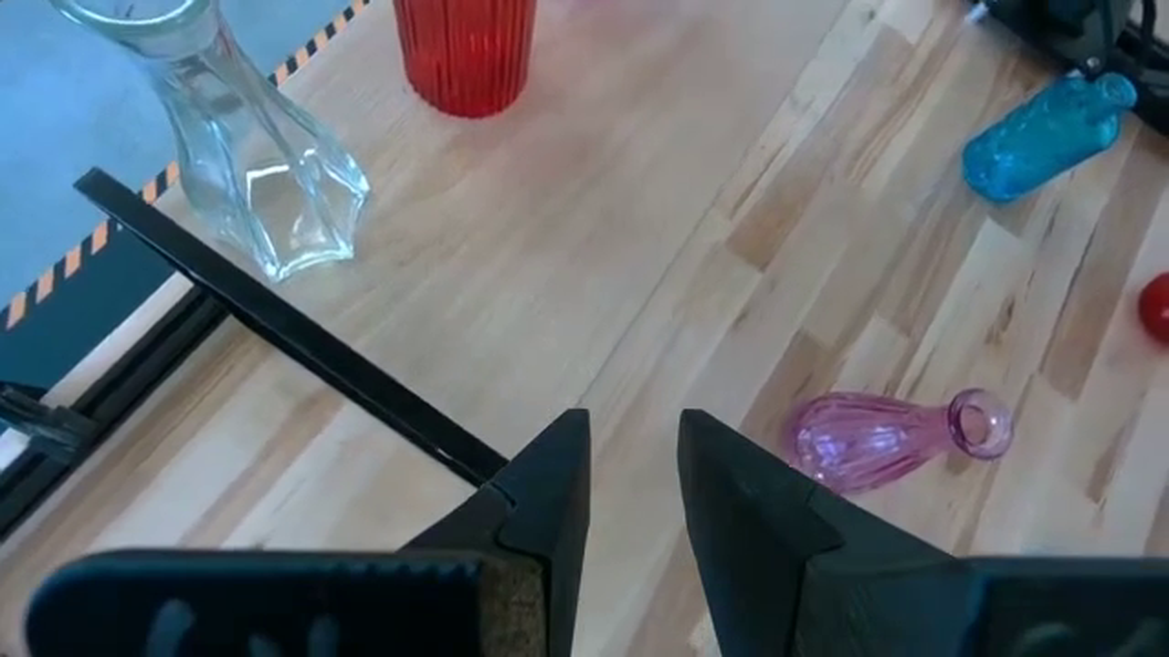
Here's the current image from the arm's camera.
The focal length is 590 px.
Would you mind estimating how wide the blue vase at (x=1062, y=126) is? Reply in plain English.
The real-world width of the blue vase at (x=1062, y=126) is close to 0.060 m.
